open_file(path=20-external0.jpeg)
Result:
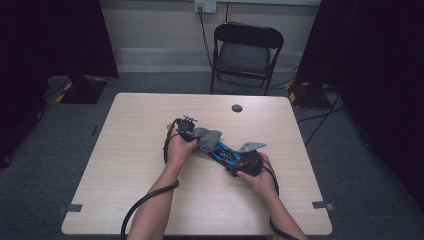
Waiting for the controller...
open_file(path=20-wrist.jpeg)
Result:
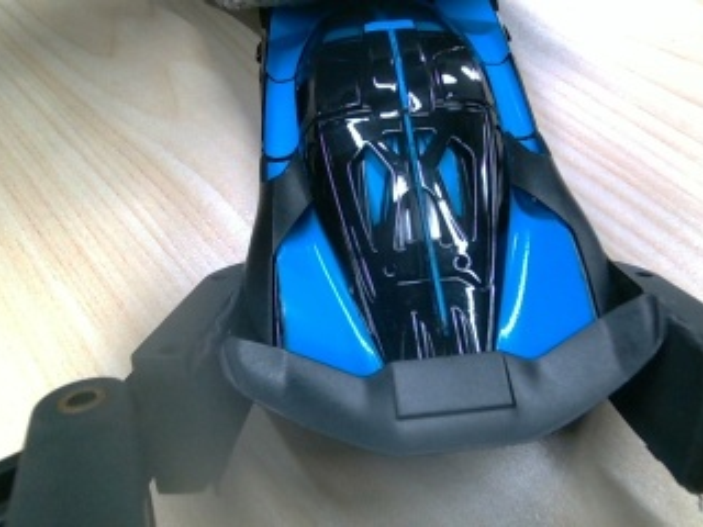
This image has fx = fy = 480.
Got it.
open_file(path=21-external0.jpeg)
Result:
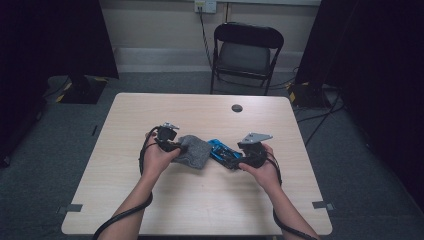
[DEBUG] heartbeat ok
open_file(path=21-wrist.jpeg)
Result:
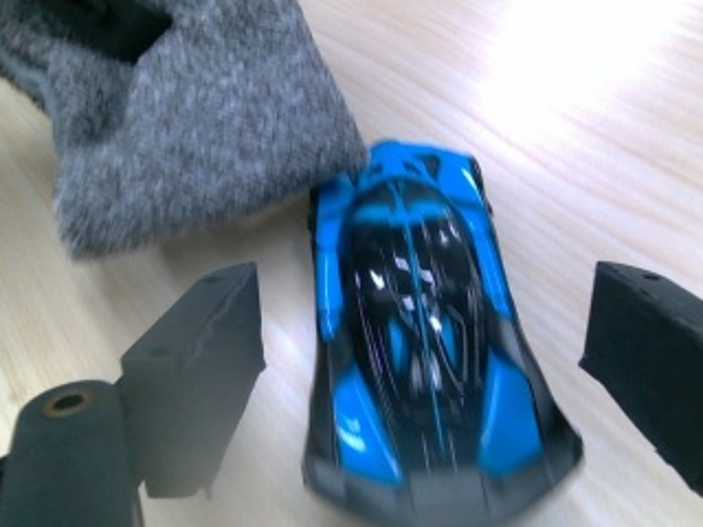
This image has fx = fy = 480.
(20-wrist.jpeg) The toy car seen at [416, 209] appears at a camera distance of 8.6 centimeters.
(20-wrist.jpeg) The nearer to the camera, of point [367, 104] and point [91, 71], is point [367, 104].
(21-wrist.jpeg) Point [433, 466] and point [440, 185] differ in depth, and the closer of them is point [433, 466].
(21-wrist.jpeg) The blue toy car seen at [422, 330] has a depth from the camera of 13.4 centimeters.
